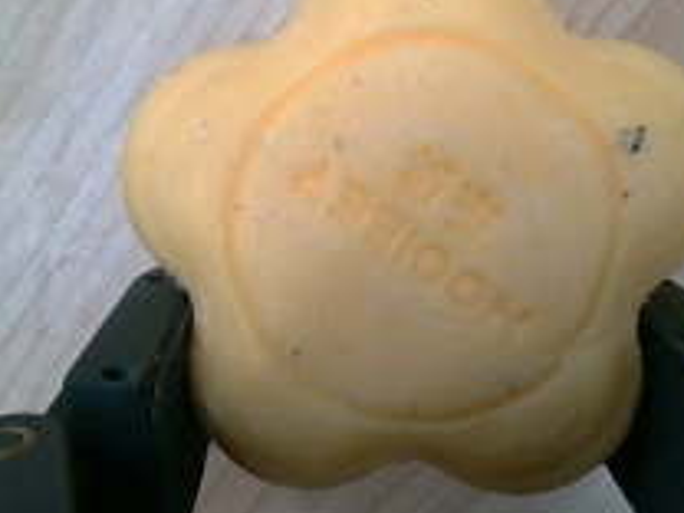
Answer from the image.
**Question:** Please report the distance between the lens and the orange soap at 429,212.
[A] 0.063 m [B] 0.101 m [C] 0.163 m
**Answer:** A

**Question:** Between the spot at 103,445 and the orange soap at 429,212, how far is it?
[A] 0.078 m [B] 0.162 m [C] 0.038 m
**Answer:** C

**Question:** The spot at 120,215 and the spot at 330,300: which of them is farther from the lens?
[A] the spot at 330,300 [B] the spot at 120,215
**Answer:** B

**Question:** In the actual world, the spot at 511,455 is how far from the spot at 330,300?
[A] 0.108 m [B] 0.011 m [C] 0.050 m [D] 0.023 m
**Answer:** D

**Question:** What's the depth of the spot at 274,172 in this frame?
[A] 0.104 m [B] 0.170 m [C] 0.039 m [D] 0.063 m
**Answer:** D

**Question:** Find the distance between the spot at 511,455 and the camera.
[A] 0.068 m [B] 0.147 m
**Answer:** A

